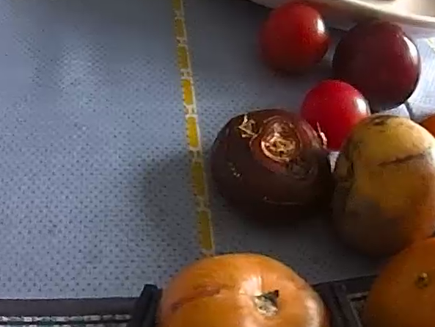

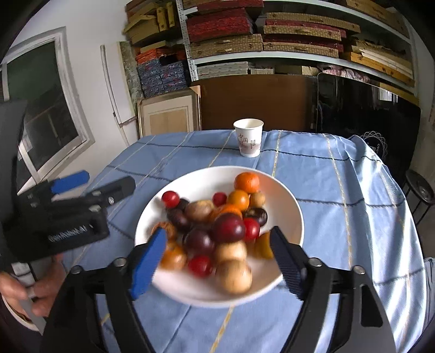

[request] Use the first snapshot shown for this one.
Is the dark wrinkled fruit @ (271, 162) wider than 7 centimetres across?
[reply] No.
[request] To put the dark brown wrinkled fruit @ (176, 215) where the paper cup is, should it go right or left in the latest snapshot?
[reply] Right.
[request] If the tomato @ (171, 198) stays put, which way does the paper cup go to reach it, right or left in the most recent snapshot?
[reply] Left.
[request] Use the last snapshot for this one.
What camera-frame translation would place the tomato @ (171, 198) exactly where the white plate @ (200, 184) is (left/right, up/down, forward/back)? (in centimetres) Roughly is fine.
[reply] 4 centimetres right, 2 centimetres up, 6 centimetres forward.
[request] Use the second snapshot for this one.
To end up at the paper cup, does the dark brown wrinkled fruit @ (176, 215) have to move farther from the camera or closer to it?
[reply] Farther.
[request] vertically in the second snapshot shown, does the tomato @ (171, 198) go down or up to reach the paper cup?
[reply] Up.
